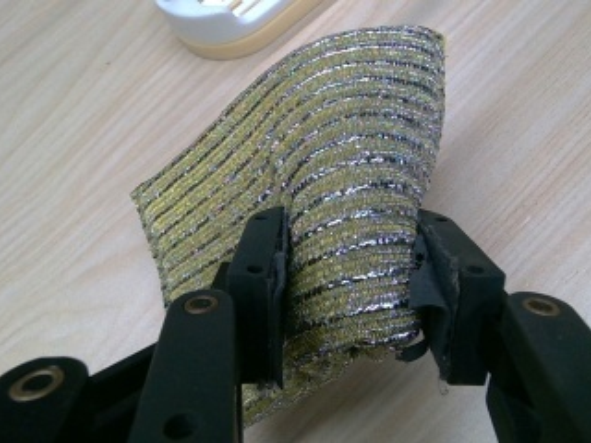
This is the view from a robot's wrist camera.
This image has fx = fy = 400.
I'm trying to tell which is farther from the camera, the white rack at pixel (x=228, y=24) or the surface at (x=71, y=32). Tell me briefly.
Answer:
The surface at (x=71, y=32), it's more distant.
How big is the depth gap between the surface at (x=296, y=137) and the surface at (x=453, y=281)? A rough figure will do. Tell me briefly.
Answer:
26 millimetres farther.
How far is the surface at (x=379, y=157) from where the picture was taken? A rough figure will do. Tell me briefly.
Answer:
Looks like 91 millimetres.
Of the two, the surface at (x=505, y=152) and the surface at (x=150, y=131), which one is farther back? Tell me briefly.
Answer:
the surface at (x=150, y=131)
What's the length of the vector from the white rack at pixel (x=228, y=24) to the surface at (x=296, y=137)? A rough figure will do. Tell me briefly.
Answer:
105 millimetres
